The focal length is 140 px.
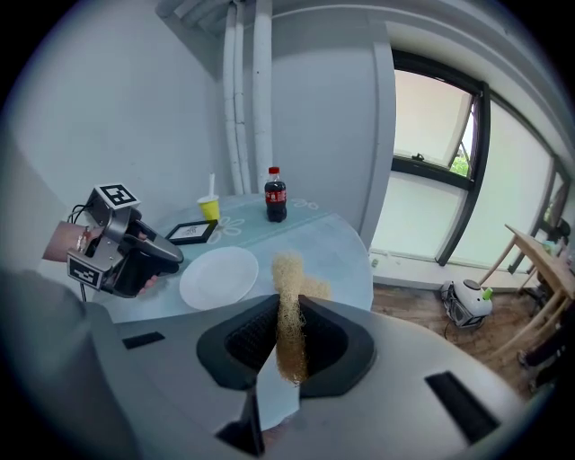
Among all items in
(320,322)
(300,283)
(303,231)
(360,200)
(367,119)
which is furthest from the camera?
(360,200)

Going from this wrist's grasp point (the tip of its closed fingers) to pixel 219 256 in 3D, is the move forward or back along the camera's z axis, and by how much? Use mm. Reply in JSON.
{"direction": "forward", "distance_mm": 168}

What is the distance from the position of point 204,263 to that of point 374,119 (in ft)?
3.00

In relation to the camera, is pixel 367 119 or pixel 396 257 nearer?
pixel 367 119

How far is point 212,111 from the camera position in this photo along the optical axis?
699mm

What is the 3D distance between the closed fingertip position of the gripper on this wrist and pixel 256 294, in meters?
0.12

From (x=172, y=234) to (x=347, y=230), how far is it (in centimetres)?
52.9

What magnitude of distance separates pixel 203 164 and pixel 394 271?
5.488 feet

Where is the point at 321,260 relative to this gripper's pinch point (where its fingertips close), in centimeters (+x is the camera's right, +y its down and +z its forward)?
(7.5, 1.0, 16.3)

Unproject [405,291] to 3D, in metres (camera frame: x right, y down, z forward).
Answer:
(0.961, 0.507, 0.844)

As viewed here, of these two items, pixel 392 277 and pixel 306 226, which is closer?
pixel 306 226

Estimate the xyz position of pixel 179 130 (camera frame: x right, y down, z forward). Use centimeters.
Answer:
(-62.6, -57.0, 54.9)

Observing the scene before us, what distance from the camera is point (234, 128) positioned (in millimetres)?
576

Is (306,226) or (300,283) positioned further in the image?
(306,226)

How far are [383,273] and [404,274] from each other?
0.21m

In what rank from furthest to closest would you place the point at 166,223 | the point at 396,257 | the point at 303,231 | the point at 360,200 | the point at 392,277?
the point at 396,257 → the point at 392,277 → the point at 360,200 → the point at 166,223 → the point at 303,231

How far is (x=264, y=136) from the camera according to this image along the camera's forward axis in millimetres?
554

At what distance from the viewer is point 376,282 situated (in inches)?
37.80

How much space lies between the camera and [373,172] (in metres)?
0.64

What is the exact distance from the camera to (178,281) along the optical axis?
0.22m

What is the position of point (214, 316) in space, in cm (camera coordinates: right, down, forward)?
(-4.1, 4.8, 6.2)

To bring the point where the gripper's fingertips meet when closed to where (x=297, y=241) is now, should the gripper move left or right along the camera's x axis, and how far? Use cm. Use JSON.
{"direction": "right", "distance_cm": 3.1}

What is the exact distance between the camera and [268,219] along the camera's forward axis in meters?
0.43

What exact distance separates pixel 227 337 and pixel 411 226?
1.42 m

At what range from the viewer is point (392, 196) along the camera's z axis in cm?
89.8

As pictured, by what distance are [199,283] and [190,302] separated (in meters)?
0.04

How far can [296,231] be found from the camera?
0.37m
